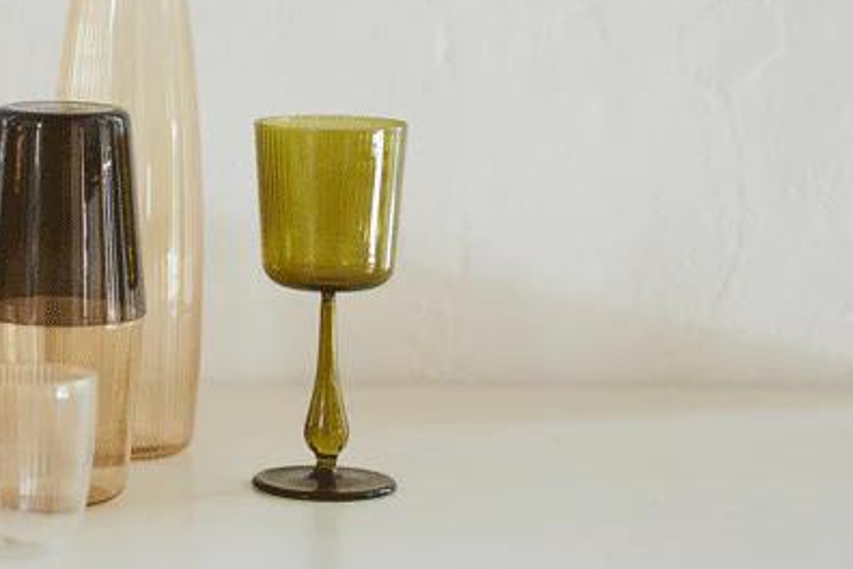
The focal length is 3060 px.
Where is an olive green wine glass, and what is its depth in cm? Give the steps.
Position in the image: (328, 259)
Edges: (324, 496), (332, 117)
Apparent size = sqrt((332 - 324)^2 + (496 - 117)^2) = 379 px
Real size: about 16.6 cm
Depth = focal length * real size / apparent size = 3060 * 16.6 / 379 = 134.0 cm
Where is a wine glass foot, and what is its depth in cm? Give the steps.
Position in the image: (324, 483)
Edges: (255, 481), (397, 486)
Apparent size = sqrt((397 - 255)^2 + (486 - 481)^2) = 142 px
Real size: about 6.3 cm
Depth = focal length * real size / apparent size = 3060 * 6.3 / 142 = 135.8 cm
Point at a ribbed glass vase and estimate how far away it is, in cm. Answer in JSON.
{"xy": [166, 160], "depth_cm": 143.0}
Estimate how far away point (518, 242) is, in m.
1.597
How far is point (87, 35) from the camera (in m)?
1.439
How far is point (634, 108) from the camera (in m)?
1.590
